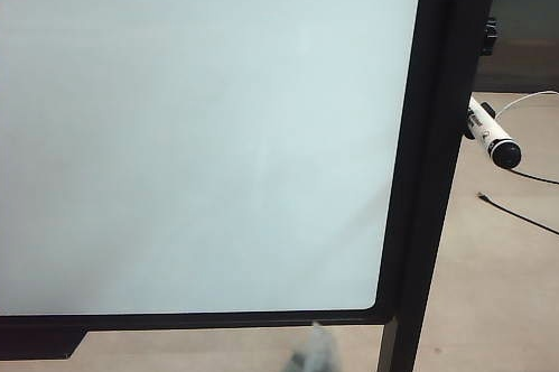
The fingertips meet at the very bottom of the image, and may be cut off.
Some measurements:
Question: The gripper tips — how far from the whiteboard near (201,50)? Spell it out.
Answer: two hundred twenty-one millimetres

